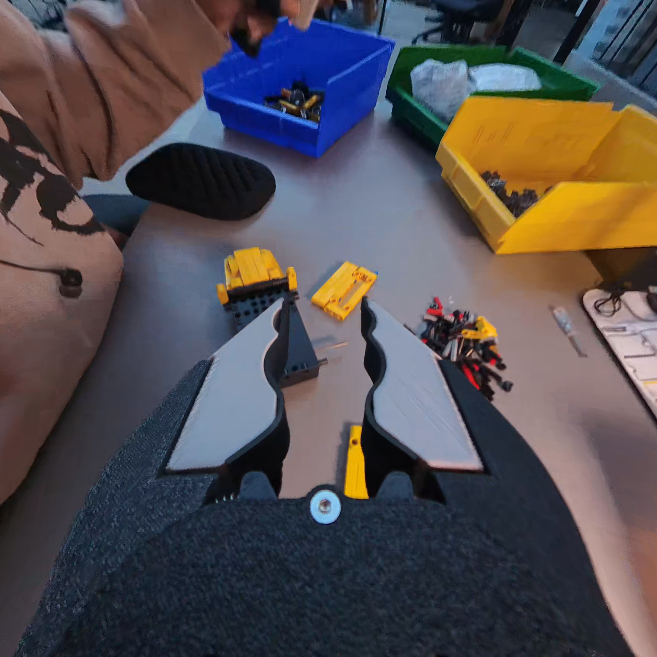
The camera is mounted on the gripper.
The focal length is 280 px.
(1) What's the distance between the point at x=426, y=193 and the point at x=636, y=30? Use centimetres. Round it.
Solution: They're about 604 cm apart.
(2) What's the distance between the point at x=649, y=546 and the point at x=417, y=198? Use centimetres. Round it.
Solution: They're about 42 cm apart.
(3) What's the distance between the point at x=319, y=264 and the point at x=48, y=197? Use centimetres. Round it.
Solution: They're about 23 cm apart.
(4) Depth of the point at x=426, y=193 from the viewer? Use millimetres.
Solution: 422 mm, roughly.
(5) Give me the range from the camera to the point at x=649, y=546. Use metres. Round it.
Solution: I'd estimate 0.20 m.
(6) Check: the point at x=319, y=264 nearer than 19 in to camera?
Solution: Yes.
